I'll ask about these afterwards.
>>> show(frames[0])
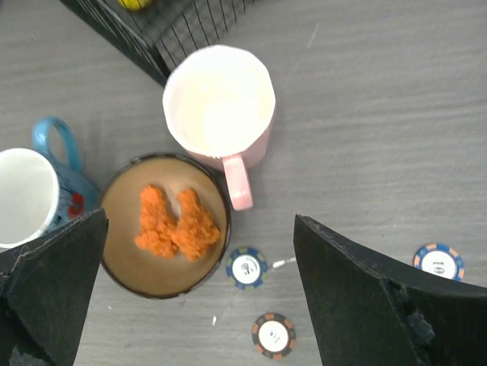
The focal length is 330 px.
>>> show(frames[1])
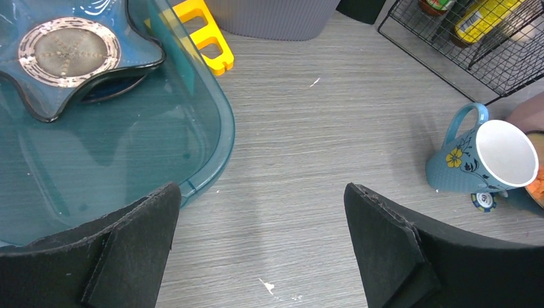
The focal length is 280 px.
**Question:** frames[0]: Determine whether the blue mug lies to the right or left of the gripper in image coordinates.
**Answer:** left

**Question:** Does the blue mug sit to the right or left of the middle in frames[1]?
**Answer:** right

